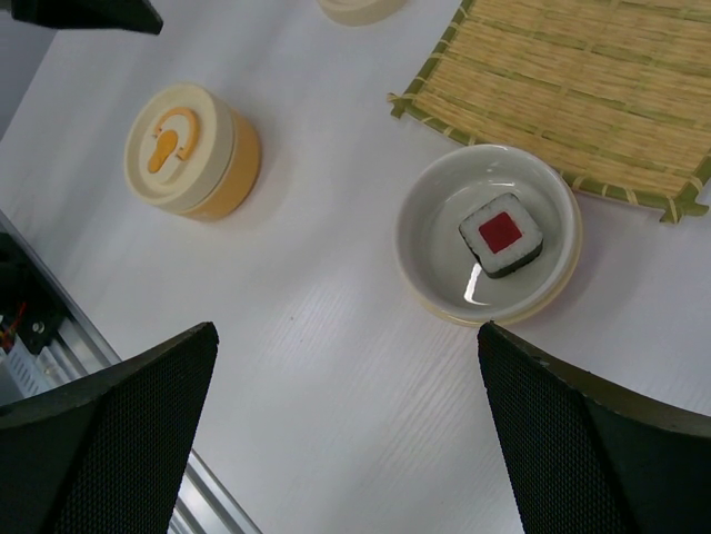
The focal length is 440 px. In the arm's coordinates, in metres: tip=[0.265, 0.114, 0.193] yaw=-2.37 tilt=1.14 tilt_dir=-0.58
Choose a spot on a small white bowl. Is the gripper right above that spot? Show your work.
Small white bowl: at (442, 272)
Spot straight below the gripper: (453, 349)
Gap right in the image ≈ -0.002 m
Gap up in the image ≈ 0.054 m
Image right, in the arm's axes = (cos(yaw), sin(yaw)) = (cos(-2.37), sin(-2.37)) = (-0.717, -0.697)
Image up, in the arm's axes = (-sin(yaw), cos(yaw)) = (0.697, -0.717)
Move = gap right × image right + gap up × image up = -0.002 × (-0.717, -0.697) + 0.054 × (0.697, -0.717) = (0.039, -0.037) m
Target = tip + move = (0.265, 0.114) + (0.039, -0.037) = (0.304, 0.077) m
Distance to move = √(0.039² + (-0.037)²) = 0.054 m
Lined up (within 0.02 m)? 0.054 ≥ 0.02, so no
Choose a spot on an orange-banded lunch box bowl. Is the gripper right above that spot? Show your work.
Orange-banded lunch box bowl: at (193, 150)
Spot straight below the gripper: (453, 349)
Gap right in the image ≈ -0.205 m
Gap up in the image ≈ 0.170 m
Image right, in the arm's axes = (cos(yaw), sin(yaw)) = (cos(-2.37), sin(-2.37)) = (-0.717, -0.697)
Image up, in the arm's axes = (-sin(yaw), cos(yaw)) = (0.697, -0.717)
Move = gap right × image right + gap up × image up = -0.205 × (-0.717, -0.697) + 0.170 × (0.697, -0.717) = (0.265, 0.021) m
Target = tip + move = (0.265, 0.114) + (0.265, 0.021) = (0.530, 0.135) m
Distance to move = √(0.265² + 0.021²) = 0.266 m
Lined up (within 0.02 m)? 0.266 ≥ 0.02, so no
